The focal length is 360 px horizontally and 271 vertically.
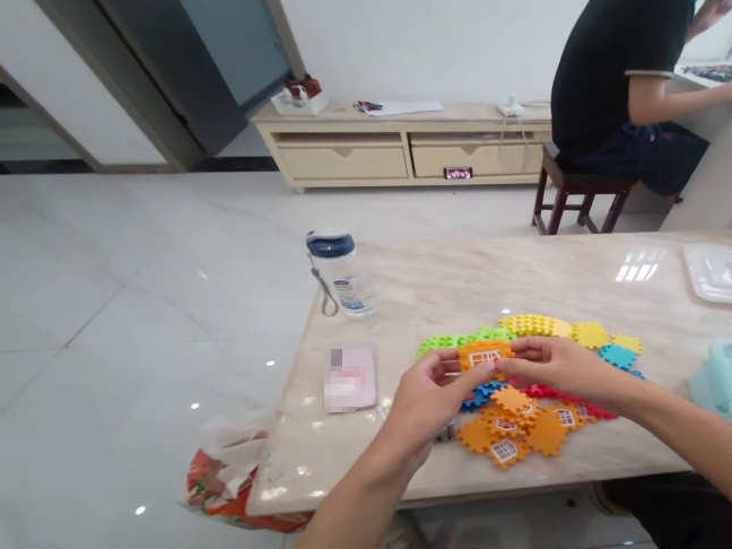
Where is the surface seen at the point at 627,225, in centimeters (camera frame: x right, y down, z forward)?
(102.1, -28.7, 125.5)

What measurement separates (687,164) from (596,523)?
158.0 cm

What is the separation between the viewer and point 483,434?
43.0 cm

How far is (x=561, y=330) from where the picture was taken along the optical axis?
21.66 inches

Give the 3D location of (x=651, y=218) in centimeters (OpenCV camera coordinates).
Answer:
(110.5, -32.2, 121.9)

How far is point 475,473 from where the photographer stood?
40.1 centimetres

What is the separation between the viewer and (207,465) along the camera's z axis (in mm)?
692

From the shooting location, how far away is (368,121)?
1.791 m

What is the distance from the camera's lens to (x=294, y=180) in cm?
207.8

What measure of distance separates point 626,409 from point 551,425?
0.687 feet

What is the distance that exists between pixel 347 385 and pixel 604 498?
1.855 ft

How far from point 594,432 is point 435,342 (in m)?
0.306

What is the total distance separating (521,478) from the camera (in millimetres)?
381

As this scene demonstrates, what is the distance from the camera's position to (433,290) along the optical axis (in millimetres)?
727

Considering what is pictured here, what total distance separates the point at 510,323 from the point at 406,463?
15.72 inches

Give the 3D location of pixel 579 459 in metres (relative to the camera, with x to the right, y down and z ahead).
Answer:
(0.267, 0.320, 0.371)

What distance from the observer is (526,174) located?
184.5 centimetres
